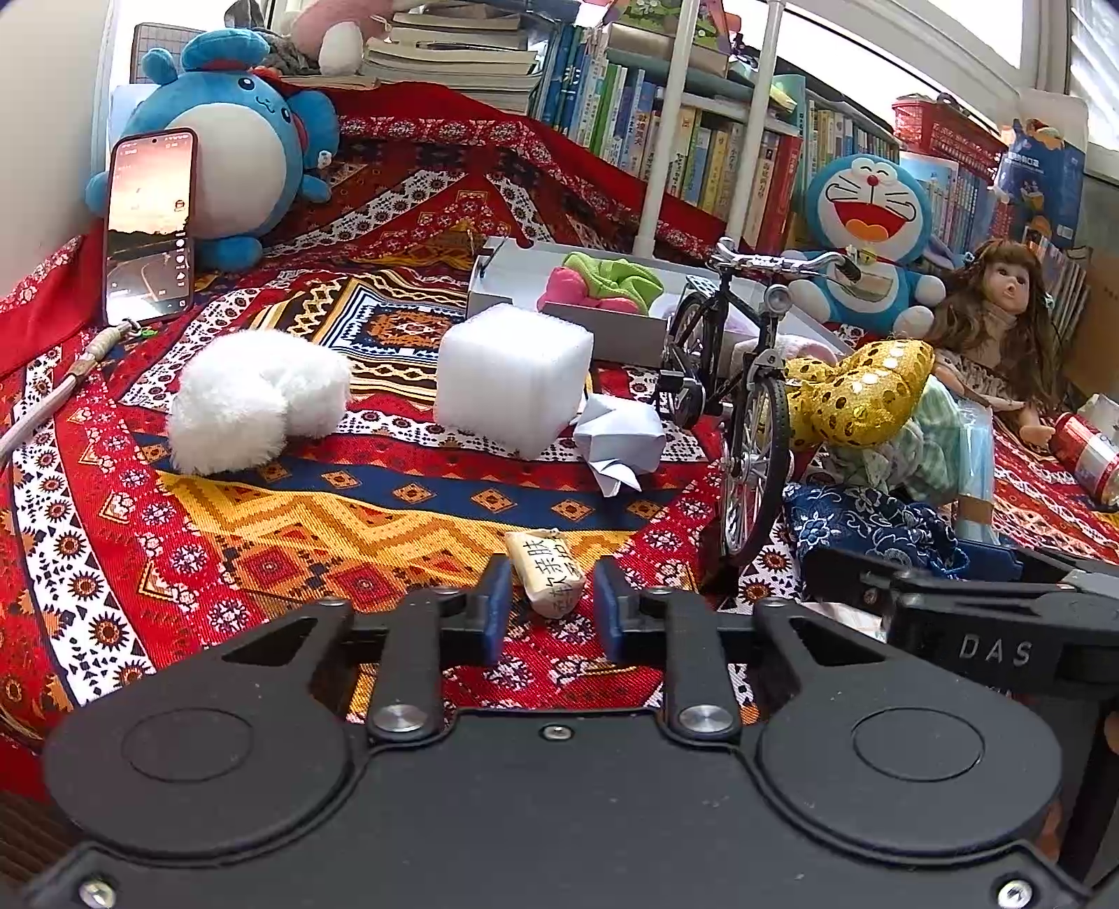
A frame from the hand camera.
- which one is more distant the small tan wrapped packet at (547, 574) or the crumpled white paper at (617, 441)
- The crumpled white paper, it's more distant.
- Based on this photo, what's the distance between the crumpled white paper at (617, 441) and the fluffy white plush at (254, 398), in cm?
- 15.6 cm or so.
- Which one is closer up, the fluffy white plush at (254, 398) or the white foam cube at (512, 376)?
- the fluffy white plush
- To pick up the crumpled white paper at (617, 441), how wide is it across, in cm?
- The crumpled white paper at (617, 441): about 4.1 cm.
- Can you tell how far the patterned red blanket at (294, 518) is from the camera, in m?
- The patterned red blanket at (294, 518) sits about 0.178 m away.
